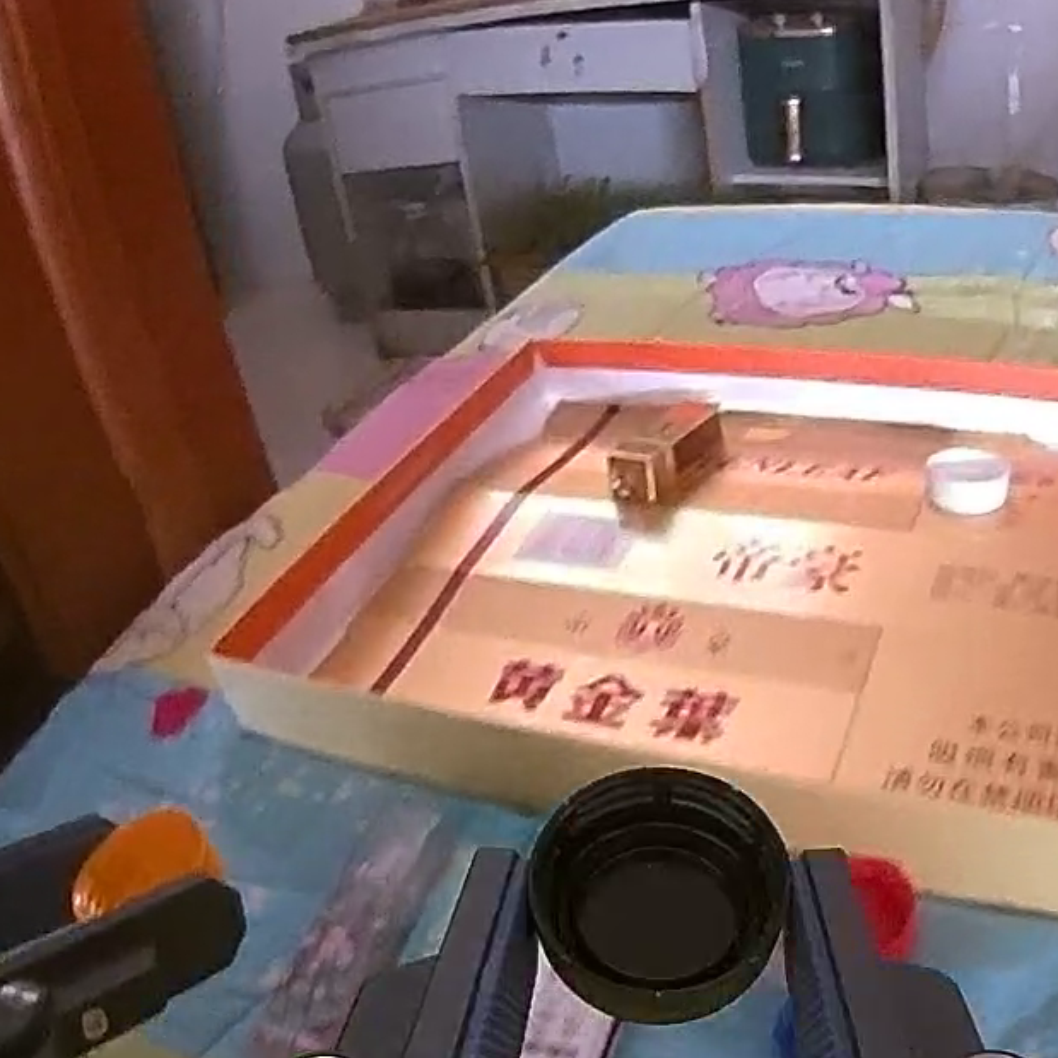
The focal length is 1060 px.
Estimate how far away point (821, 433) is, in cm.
42.5
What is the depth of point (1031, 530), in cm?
34.6
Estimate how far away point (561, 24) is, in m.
1.66
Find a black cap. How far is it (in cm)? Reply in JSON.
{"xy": [658, 916], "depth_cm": 11.9}
